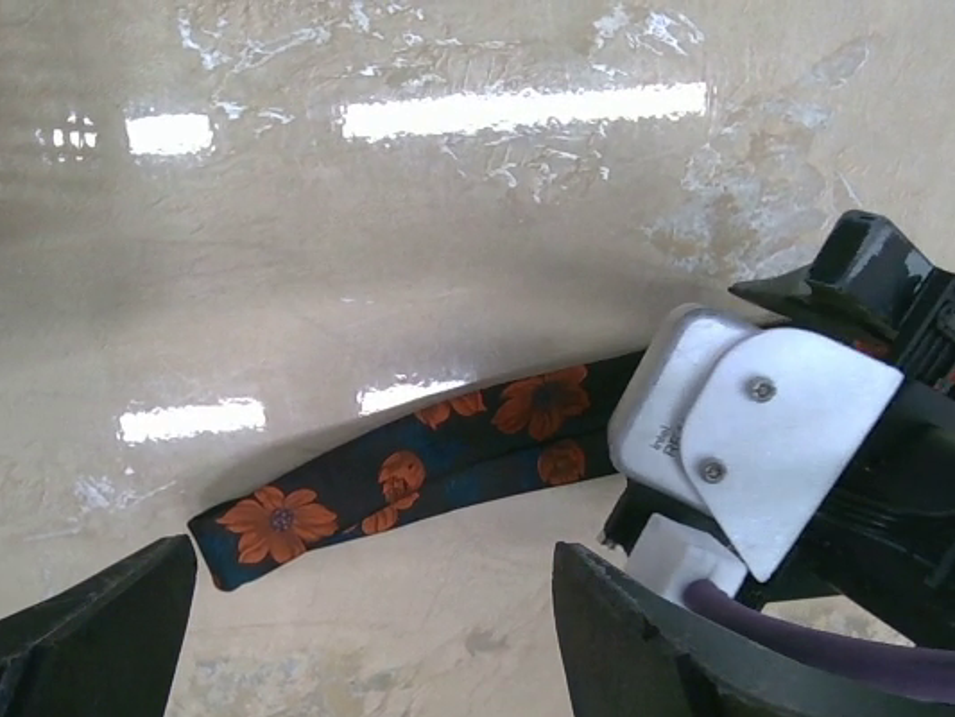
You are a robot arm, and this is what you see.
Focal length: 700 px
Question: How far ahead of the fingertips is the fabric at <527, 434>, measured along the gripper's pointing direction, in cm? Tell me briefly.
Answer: The along-axis distance from the fingertips to the fabric at <527, 434> works out to 12.8 cm.

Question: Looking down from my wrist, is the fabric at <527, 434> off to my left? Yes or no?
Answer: No

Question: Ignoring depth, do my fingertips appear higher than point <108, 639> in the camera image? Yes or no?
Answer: Yes.

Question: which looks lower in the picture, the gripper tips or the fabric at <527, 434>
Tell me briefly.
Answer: The gripper tips are lower in the picture.

